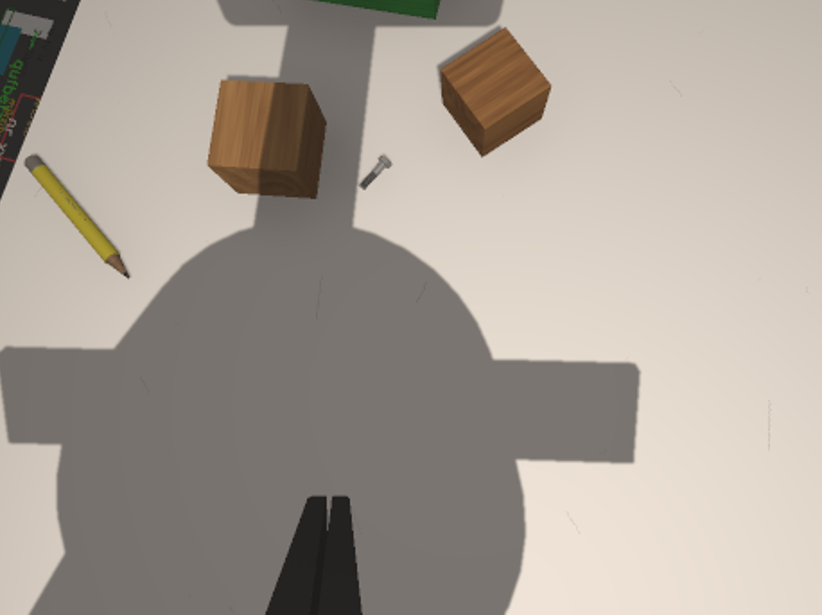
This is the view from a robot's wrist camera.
Find the gripper displacement, left-right and up-down in the camera view, that aligns it with the block at [268, 138]. I need it in mm.
=> left 56; up 2
Work out how much the end effector should move sideways and vertically to point at point [815, 606]. I need it in mm.
=> right 221; down 204
Quick sanity check: is the bolt at [376, 171] closer than 200 millimetres to the end effector tips? Yes or no?
=> no
Sideways move to line up with the pen at [74, 214], please. I need it in mm.
=> left 183
Which ways, and how much each, should the gripper shift so its fingertips land on the cube at [494, 92] (mm)?
=> right 65; up 25; forward 271
Work out how far the block at [268, 138] is from the camera's viewpoint. I need it in mm. Digits only.
=> 345
Where is point [533, 589] relative to my fingertips, in my own frame (mm)?
=> right 85; down 209; forward 155
